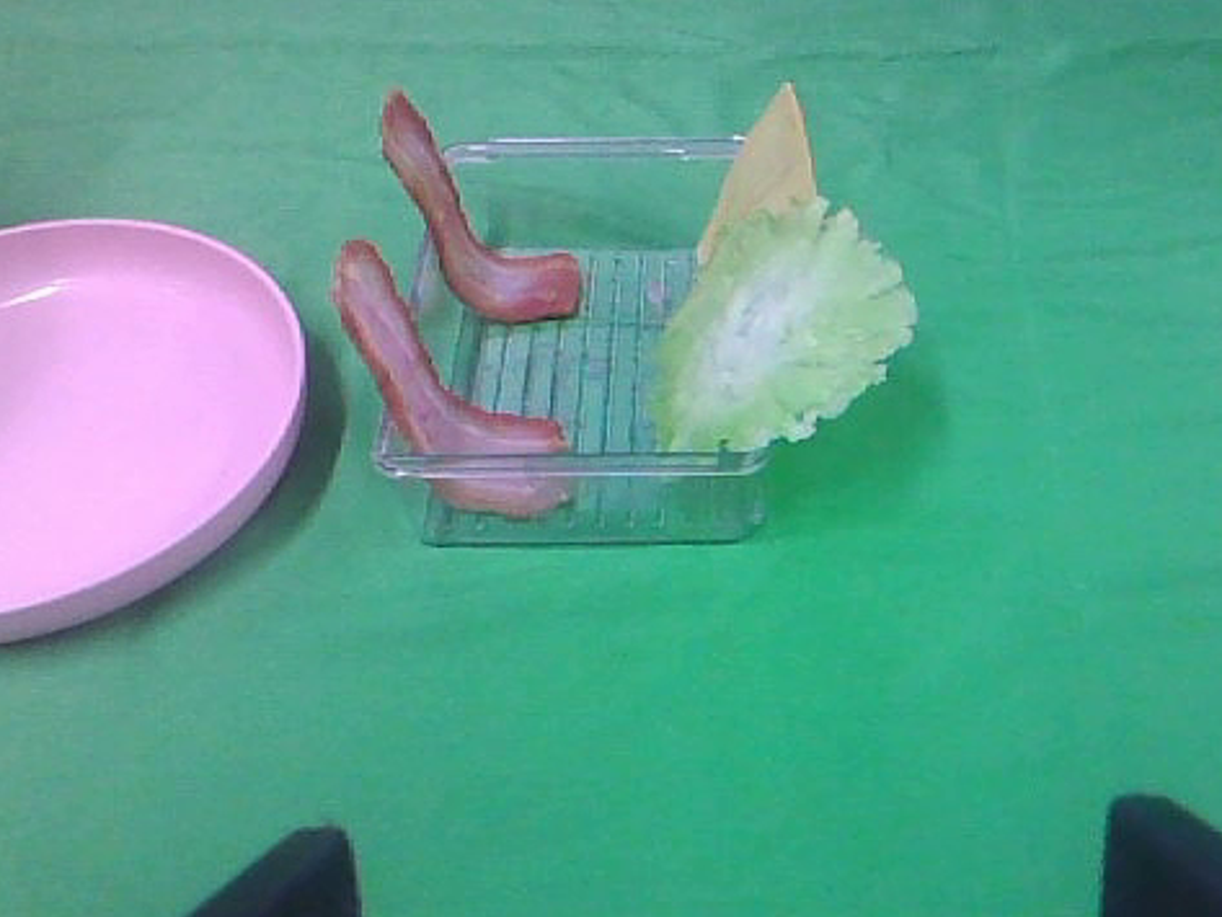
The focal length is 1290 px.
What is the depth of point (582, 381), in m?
0.512
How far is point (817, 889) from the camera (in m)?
0.372
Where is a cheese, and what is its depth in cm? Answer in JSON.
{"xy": [773, 174], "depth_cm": 49.1}
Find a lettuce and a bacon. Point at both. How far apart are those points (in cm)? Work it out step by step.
Lettuce: at (797, 313), depth ≈ 45.1 cm
Bacon: at (502, 288), depth ≈ 53.2 cm
Gap across the image ≈ 11.9 cm
Depth gap = 53.2 - 45.1 = 8.1 cm
Straight-line distance = √(gap across the image² + depth gap²) = √(11.9² + 8.1²) = 14.4 cm
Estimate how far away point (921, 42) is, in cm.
67.7
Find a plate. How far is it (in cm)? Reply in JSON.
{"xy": [96, 378], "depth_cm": 50.7}
